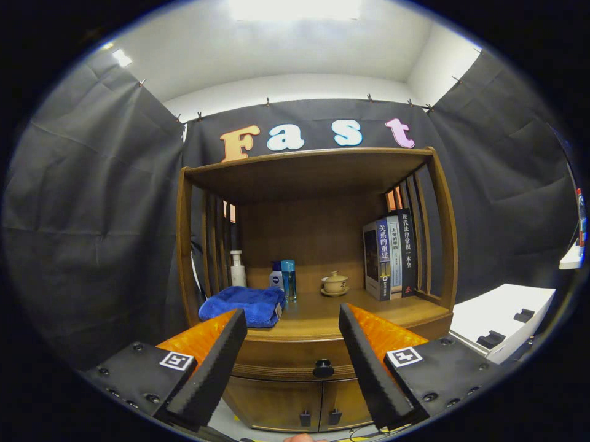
1. Distance from camera to the drawer seen at (287, 359): does it exceed 600 millimeters? Return a boolean.
false
2. What's the depth to the point at (388, 187)? Report lengths in mm. A rough figure will do. Digits only.
620
3. Depth reading at the countertop seen at (324, 319)? Report lengths in mm. A rough figure will do. Digits only.
402
